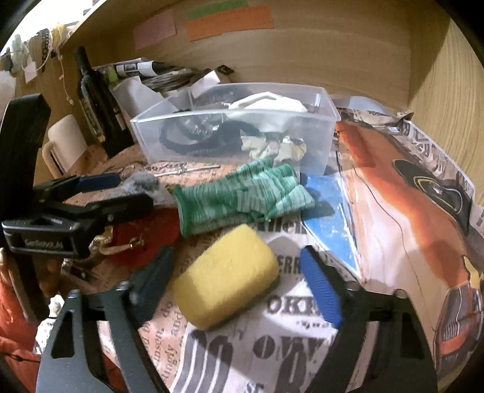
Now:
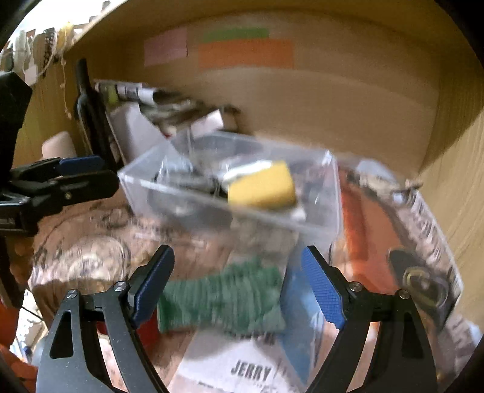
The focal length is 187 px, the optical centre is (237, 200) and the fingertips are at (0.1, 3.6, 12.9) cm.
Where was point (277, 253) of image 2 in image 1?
[288, 159]
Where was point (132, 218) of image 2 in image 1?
[145, 166]
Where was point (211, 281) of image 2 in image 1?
[229, 178]
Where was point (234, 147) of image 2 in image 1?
[232, 95]
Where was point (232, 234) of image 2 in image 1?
[244, 155]
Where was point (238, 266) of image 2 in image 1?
[252, 165]
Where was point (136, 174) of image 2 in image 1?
[148, 116]
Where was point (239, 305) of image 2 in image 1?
[262, 188]
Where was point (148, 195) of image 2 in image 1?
[161, 131]
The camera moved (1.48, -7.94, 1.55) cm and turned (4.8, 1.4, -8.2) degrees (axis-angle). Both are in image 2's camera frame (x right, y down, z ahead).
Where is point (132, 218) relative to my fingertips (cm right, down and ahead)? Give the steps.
Same point in image 1: (145, 166)
Lens distortion: too large to triangulate
Depth by eye: about 25.3 cm
Right of the camera: about -16.1 cm
Down from the camera: about 2.8 cm
Offset = (right, down, depth) - fingertips = (-16.1, 2.8, 25.3) - (0.1, 3.6, 12.9) = (-16.2, -0.8, 12.4) cm
Between the fingers? no
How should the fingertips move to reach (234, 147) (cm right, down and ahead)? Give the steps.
Same point in image 1: (232, 95)
Lens distortion: too large to triangulate
Depth by eye: about 31.8 cm
Right of the camera: about -0.6 cm
Down from the camera: about -9.3 cm
Offset = (right, down, depth) - fingertips = (-0.6, -9.3, 31.8) - (0.1, 3.6, 12.9) = (-0.7, -12.9, 18.9) cm
Between the fingers? no
